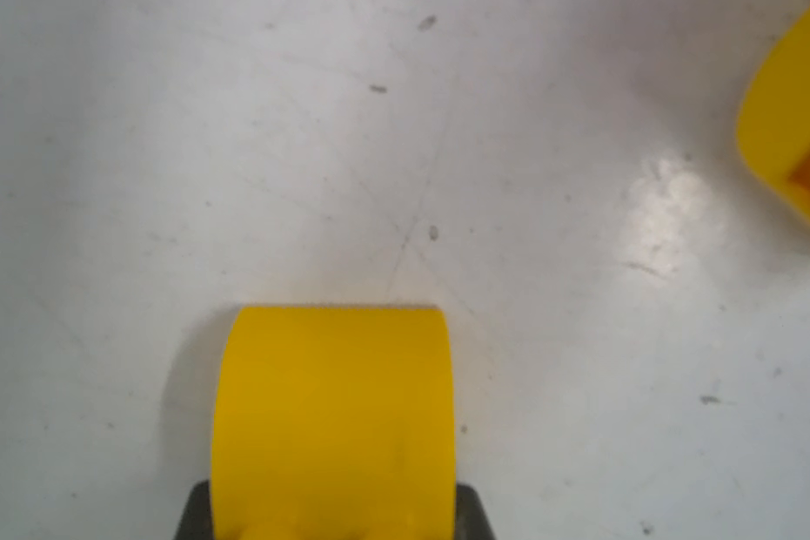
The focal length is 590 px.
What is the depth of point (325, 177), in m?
0.081
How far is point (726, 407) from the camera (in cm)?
8.9
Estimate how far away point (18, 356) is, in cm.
9.0
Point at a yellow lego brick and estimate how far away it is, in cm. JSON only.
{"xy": [334, 392], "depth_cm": 7.5}
